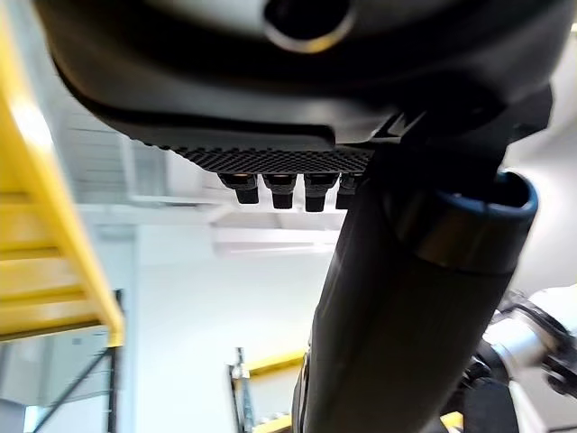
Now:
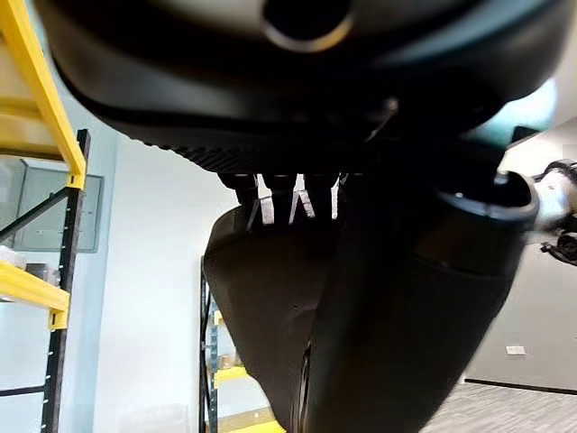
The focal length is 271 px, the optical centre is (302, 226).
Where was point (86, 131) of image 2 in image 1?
[120, 291]
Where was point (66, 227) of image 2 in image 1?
[110, 389]
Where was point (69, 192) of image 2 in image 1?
[110, 351]
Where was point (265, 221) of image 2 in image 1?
out of view
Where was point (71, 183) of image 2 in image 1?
[111, 343]
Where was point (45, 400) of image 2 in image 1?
out of view
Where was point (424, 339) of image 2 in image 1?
on the gripper
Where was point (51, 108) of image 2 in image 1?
[96, 288]
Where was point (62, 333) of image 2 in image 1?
out of view
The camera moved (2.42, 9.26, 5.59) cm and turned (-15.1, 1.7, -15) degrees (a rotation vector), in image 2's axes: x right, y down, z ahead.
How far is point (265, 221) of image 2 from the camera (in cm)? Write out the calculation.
Same point in image 1: out of view, so can't triangulate
Depth ≈ 13.0 cm
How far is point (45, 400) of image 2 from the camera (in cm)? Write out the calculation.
Same point in image 1: out of view, so can't triangulate
Depth ≈ 66.7 cm
